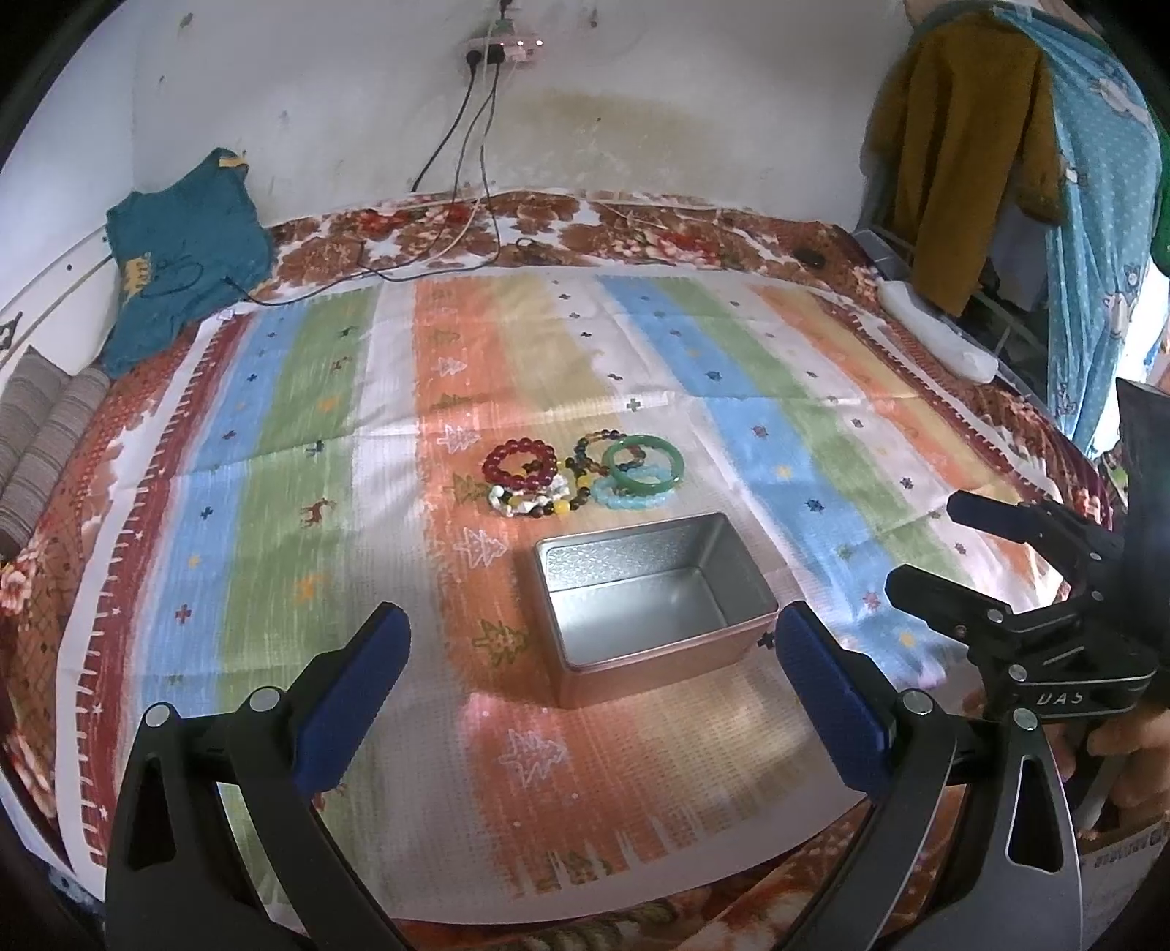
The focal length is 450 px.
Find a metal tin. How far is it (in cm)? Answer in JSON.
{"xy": [664, 602], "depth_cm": 33.0}
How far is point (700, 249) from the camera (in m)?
0.918
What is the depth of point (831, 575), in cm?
36.4
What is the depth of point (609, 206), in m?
0.929
